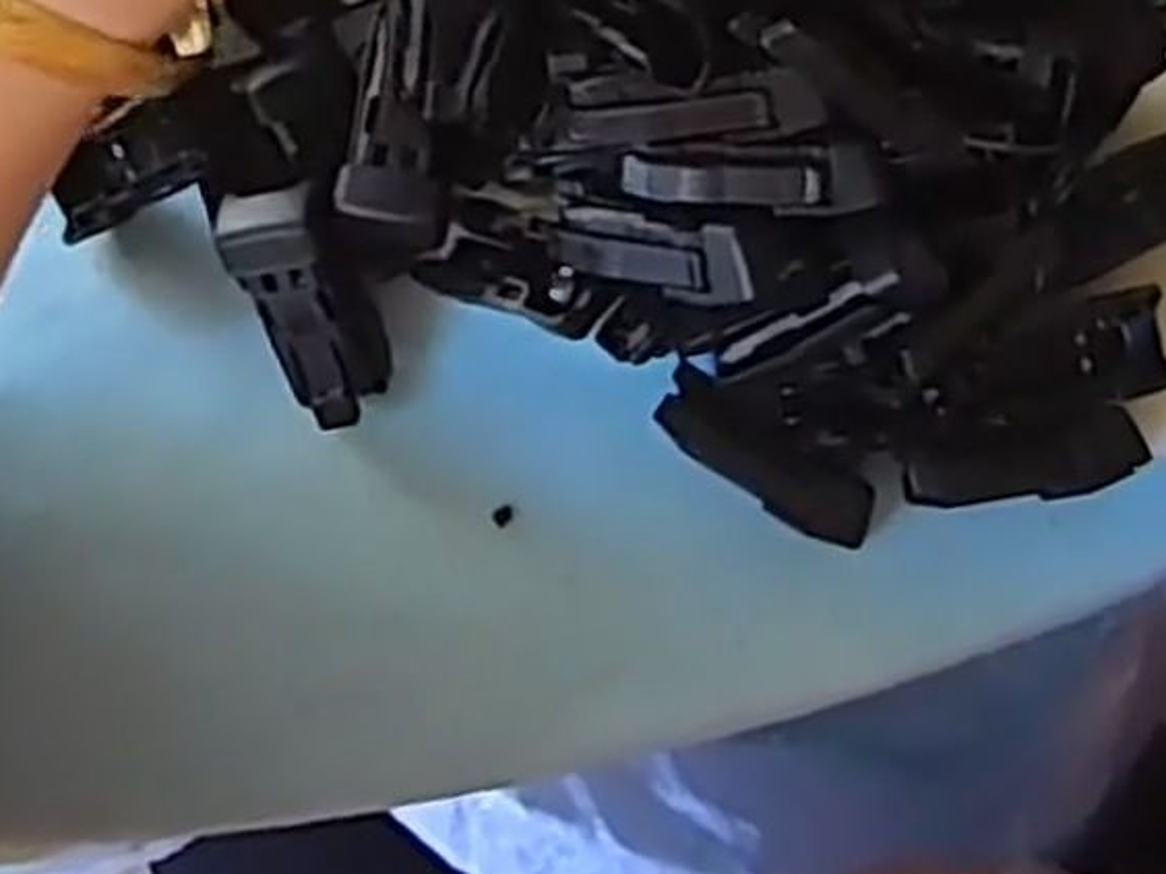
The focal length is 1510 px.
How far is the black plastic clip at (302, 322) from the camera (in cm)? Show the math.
Opposite edges: (235, 197), (357, 423)
Real size ≈ 4.9 cm
Apparent size = √((357 − 235)² + (423 − 197)²) = 257 px
Depth = focal length × real size ÷ apparent size = 1510 × 4.9 ÷ 257 = 28.8 cm
